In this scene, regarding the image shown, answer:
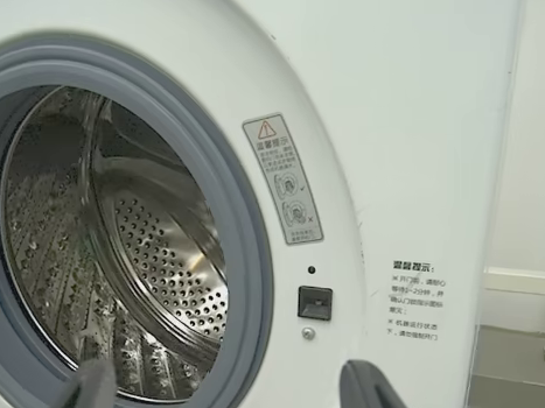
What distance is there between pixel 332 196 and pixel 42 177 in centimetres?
51.7

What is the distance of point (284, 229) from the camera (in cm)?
38.8

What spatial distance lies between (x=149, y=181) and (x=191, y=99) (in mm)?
465

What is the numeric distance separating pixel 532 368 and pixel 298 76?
3.438 feet

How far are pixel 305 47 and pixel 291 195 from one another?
88mm

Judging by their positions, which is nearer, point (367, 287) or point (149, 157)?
point (367, 287)

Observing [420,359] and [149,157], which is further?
[149,157]

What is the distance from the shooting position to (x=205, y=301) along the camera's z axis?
33.33 inches

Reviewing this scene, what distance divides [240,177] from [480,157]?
0.15m

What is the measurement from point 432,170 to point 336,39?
0.09 m

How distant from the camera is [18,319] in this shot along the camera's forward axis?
22.58 inches

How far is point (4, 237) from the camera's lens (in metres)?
0.59

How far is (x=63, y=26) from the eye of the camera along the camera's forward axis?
0.42 metres

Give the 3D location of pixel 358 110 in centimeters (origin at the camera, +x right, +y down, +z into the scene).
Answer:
(4.6, -5.0, 34.3)

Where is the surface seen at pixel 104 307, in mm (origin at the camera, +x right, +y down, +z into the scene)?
(-251, 149, 817)

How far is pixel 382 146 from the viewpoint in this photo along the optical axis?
0.34 metres

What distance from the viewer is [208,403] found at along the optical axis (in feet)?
1.39

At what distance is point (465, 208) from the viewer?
331 millimetres

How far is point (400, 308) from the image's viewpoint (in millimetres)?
349

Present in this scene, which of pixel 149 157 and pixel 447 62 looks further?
pixel 149 157

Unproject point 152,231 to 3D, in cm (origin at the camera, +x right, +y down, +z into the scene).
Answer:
(-18.3, 4.0, 85.9)
